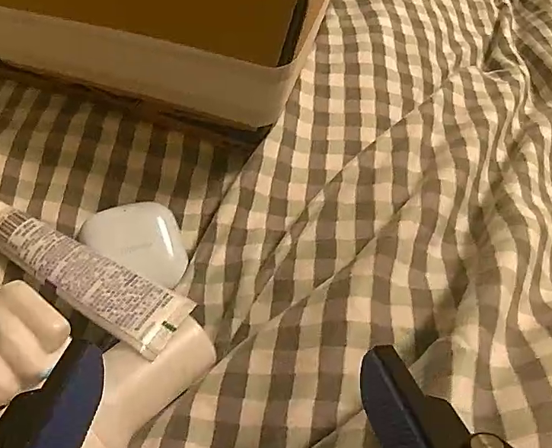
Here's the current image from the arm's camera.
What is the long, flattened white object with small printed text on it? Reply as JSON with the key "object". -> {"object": "squeeze tube"}
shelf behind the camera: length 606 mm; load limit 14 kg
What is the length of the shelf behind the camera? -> 606 mm
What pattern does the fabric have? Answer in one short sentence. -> The fabric has a checked pattern of light and dark squares.
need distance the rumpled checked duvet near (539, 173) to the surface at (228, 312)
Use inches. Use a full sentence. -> The direct distance between the rumpled checked duvet near (539, 173) and the surface at (228, 312) works out to 7.2 inches.
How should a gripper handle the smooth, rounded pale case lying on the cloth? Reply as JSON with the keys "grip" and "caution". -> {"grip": "close gently on opposite sides of the case", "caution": "its smooth, glossy surface may slip, so lift it slowly"}
